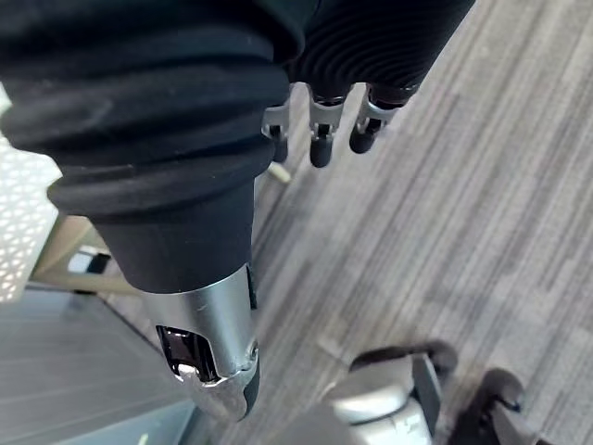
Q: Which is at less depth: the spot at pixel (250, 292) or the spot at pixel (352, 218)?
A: The spot at pixel (250, 292)
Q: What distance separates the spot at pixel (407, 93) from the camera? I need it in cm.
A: Roughly 11.9 cm
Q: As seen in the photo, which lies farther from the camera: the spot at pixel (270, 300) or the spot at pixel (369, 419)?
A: The spot at pixel (270, 300)
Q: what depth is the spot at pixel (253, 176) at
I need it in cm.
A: Roughly 6.2 cm
